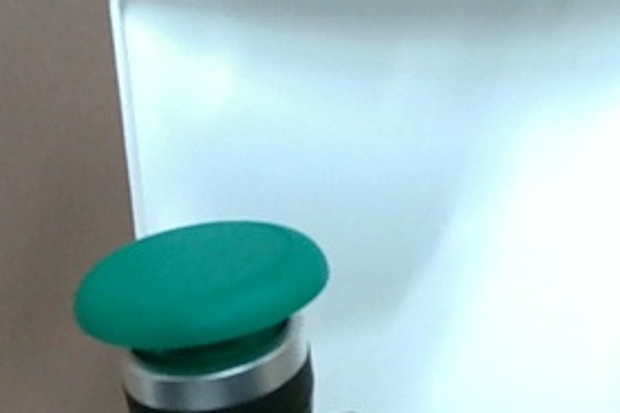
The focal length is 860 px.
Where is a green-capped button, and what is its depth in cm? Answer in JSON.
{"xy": [195, 286], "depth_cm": 12.8}
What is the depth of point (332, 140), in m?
0.231
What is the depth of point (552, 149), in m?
0.246
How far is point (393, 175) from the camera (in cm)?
23.8
